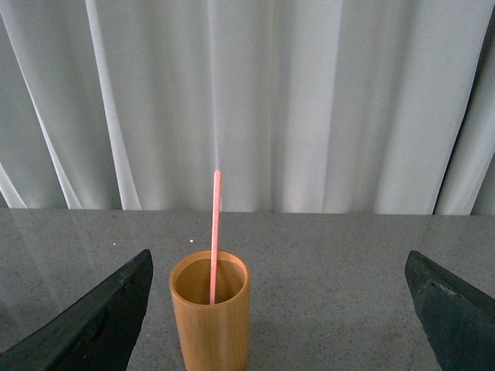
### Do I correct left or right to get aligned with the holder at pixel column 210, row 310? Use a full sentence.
Compared with the jaws, the holder at pixel column 210, row 310 is off to the left.

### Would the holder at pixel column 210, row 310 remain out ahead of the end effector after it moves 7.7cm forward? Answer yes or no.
Yes

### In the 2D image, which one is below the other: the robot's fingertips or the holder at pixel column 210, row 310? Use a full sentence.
In the 2D image, the holder at pixel column 210, row 310 is below the robot's fingertips.

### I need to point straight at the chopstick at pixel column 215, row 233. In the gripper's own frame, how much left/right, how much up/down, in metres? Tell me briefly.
It's 0.044m to the left and 0.140m down.

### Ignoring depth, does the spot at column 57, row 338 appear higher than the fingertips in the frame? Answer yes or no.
No.

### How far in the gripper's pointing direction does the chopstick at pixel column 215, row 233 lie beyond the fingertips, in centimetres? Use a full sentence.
Counting only the direction the gripper points, the chopstick at pixel column 215, row 233 is ahead of the jaw tips by 19.2cm.

